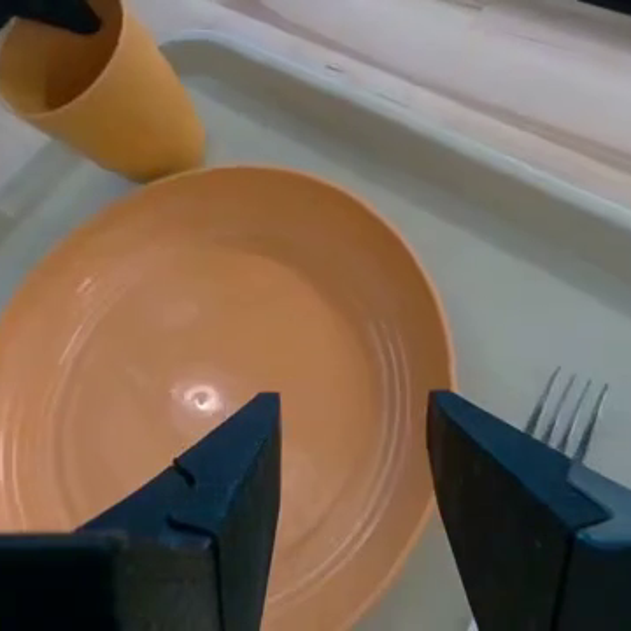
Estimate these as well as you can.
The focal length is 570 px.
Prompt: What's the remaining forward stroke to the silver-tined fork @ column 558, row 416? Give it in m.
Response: 0.120 m more.

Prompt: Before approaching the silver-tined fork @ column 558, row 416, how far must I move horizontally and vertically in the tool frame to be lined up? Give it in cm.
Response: Shift 9.9 cm to the right and 7.1 cm down.

